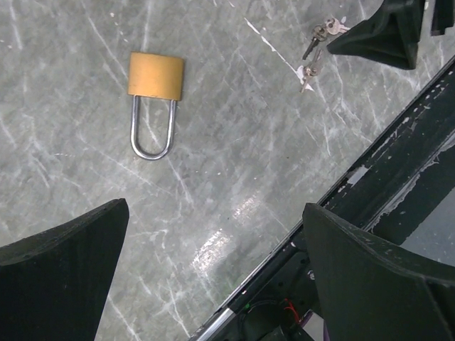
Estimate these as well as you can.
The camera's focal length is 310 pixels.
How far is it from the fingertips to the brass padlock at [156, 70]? 22.7 cm.
